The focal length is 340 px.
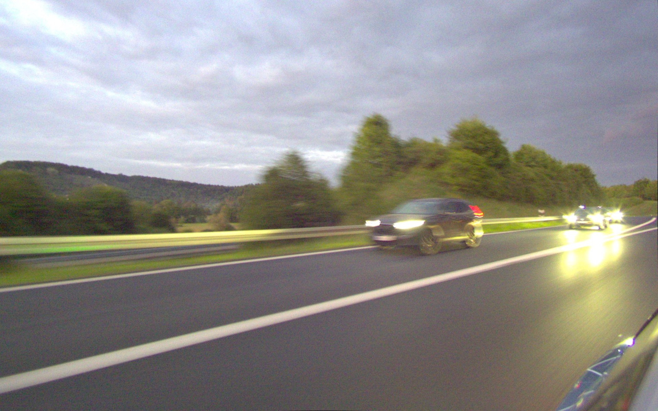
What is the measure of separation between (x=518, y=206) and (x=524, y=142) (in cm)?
2281

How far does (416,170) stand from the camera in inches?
1430

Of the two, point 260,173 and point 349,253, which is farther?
point 260,173

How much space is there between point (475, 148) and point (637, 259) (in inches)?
1275

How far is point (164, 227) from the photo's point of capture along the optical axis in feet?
221

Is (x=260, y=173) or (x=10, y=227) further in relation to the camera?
(x=10, y=227)

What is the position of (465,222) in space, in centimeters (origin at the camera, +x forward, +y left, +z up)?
(1088, -450, -64)

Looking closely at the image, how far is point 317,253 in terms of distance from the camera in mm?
9943

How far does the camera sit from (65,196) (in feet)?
188

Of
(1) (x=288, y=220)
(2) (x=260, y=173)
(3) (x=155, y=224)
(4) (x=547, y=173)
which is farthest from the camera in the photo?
(3) (x=155, y=224)

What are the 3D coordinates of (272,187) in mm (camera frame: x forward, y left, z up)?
(29350, 4516, 1146)

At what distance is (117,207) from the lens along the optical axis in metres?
56.7

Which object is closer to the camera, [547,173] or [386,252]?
[386,252]

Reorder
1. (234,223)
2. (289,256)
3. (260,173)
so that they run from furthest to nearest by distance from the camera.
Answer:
(234,223), (260,173), (289,256)

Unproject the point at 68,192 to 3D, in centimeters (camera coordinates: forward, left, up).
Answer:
(5759, 4337, 150)

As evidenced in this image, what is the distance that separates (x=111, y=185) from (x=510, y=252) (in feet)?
215

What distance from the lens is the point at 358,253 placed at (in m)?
9.83

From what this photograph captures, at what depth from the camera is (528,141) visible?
176 feet

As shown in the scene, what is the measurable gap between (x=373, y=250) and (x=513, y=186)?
106ft

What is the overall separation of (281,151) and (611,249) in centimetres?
2585

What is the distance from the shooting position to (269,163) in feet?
100

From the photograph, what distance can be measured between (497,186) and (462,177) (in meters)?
5.54

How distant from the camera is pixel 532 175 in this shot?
141 feet
